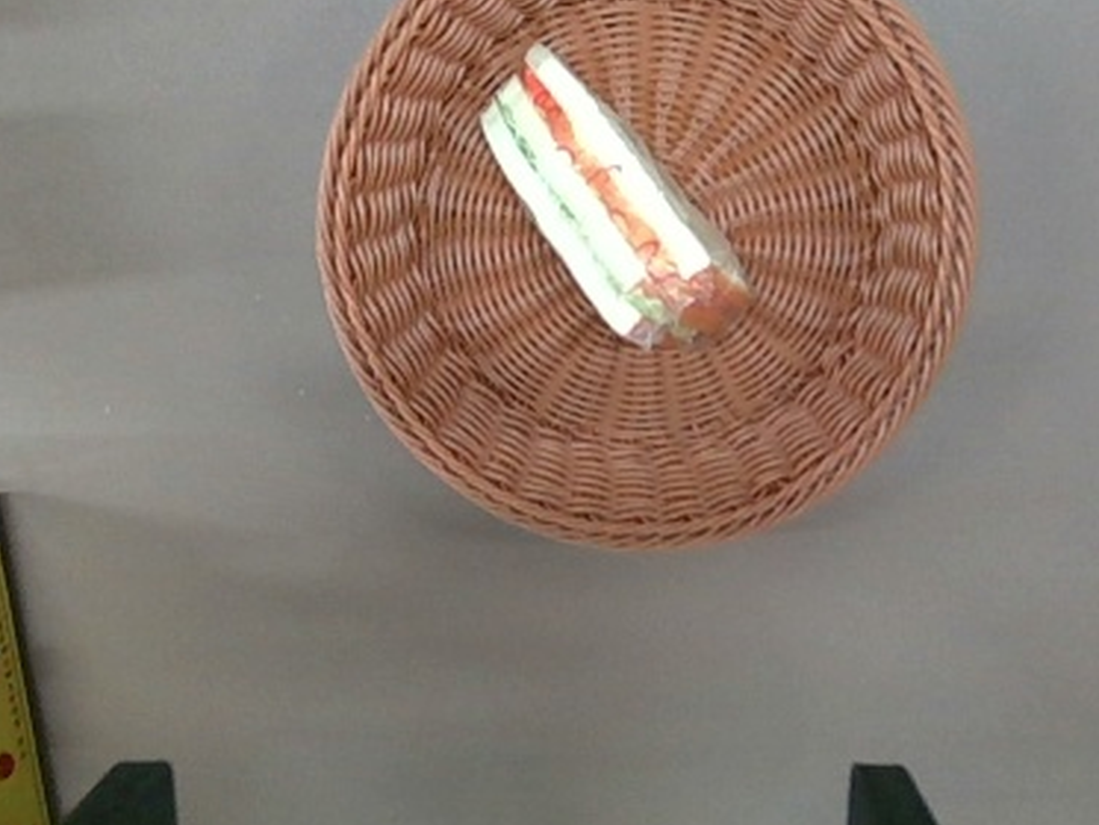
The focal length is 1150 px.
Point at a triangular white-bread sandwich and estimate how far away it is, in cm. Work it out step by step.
Location: (611, 201)
Edge pixels: (554, 250), (657, 162)
Size in the image = √((657 - 554)² + (250 - 162)²) = 135 px
Real size ≈ 5.5 cm
Depth = focal length × real size / size in the image = 1150 × 5.5 / 135 = 46.9 cm
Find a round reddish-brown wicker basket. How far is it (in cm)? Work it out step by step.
Location: (835, 402)
Edge pixels: (316, 216), (976, 216)
Size in the image = 976 - 316 = 660 px
Real size ≈ 29.3 cm
Depth = focal length × real size / size in the image = 1150 × 29.3 / 660 = 51.1 cm
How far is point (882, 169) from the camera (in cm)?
52.9
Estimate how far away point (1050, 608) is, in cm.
60.8
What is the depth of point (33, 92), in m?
0.556
